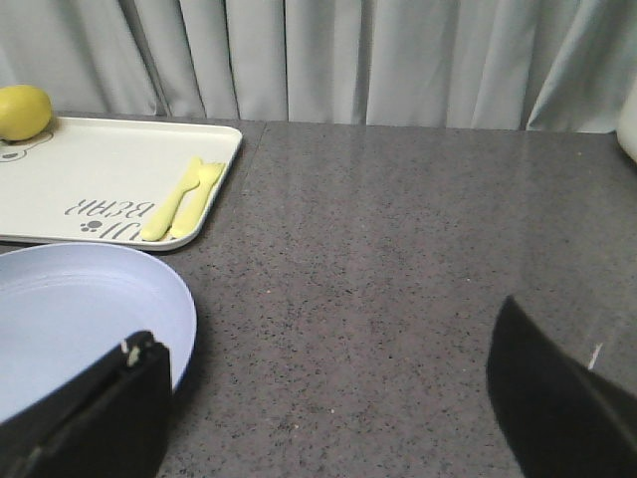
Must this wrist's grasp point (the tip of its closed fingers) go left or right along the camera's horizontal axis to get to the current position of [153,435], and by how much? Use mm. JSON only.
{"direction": "left", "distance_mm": 38}

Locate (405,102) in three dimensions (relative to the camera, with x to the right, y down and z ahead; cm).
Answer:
(12.4, -17.2, 67.3)

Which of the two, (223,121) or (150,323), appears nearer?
(150,323)

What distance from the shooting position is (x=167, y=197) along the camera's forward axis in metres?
0.520

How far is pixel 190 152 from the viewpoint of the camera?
0.606m

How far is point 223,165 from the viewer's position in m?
0.570

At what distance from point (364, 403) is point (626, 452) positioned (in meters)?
0.269

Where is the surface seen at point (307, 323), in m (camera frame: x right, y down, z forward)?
(-0.006, 0.074, 0.379)

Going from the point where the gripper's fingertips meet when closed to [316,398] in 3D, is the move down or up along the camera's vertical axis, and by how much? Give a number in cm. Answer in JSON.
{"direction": "down", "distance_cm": 8.1}

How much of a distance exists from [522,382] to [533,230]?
42.9 centimetres

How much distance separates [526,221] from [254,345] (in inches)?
12.17

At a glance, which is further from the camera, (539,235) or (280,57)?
(280,57)

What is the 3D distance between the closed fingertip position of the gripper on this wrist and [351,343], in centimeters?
25.4

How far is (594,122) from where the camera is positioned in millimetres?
687

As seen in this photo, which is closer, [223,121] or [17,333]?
[17,333]

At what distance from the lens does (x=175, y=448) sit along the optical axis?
29.5cm

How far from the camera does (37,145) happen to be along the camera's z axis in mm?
614

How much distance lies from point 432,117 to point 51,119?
519 mm

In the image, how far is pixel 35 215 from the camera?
49.1 cm

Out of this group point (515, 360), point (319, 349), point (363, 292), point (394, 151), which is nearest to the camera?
point (515, 360)

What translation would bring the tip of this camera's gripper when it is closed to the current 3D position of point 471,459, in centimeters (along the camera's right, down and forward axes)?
(8.9, 10.5, 17.6)

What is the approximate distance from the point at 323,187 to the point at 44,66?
450 mm

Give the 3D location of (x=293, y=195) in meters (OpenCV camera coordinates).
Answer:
(-0.024, -0.035, 0.536)

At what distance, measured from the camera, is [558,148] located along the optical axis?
25.25 inches

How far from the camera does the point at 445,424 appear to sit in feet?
1.020

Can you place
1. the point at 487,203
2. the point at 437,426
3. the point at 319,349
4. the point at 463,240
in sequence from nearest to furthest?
the point at 437,426 → the point at 319,349 → the point at 463,240 → the point at 487,203

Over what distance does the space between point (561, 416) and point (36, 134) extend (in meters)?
0.696
